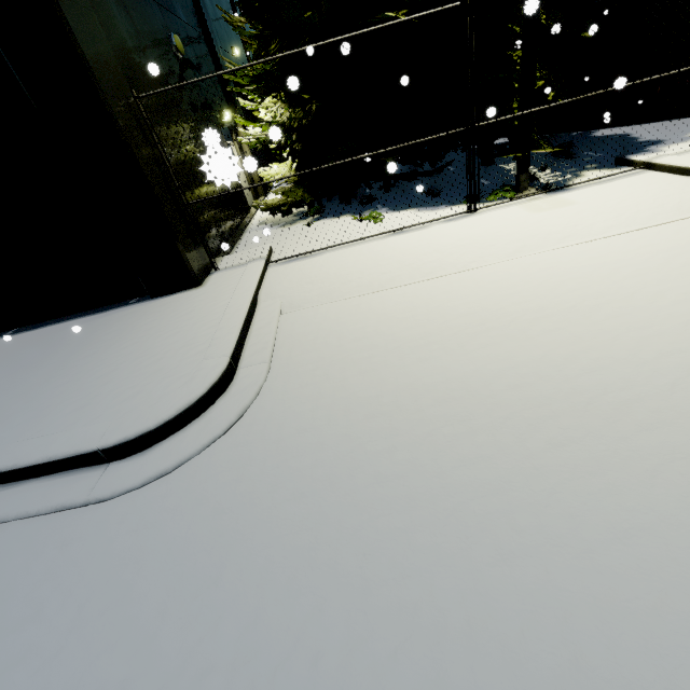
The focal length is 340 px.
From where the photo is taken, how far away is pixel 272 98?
9594 millimetres

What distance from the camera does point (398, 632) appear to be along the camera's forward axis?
182 centimetres

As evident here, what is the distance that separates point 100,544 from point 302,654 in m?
1.85

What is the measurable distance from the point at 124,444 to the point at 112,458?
22 centimetres

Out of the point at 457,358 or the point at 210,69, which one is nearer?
the point at 457,358

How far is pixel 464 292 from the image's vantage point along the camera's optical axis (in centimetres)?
450

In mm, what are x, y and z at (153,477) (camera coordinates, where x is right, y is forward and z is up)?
(-1691, 3049, -1167)

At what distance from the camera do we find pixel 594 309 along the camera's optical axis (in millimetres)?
3596

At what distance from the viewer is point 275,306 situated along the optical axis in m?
5.27

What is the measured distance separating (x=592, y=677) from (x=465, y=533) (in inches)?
30.4

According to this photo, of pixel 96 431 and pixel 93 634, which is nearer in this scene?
pixel 93 634

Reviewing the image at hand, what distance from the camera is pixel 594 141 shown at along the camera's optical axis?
908 centimetres

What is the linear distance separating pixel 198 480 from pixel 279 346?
1.93 metres

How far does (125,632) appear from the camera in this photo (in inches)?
83.4

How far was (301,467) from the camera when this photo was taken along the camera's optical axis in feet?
9.26

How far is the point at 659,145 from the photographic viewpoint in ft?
24.7

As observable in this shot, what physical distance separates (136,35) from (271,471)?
333 inches

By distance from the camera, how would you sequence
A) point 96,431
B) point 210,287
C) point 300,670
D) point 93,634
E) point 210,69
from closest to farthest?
point 300,670
point 93,634
point 96,431
point 210,287
point 210,69

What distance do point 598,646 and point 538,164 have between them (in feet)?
31.8

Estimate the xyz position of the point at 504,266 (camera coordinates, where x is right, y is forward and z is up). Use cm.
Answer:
(223, 483, 109)

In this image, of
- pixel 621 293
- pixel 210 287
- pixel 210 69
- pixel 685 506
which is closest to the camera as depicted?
pixel 685 506

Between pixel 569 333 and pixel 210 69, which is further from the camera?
pixel 210 69

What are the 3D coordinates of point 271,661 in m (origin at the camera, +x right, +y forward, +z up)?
(-0.40, 1.85, -1.69)
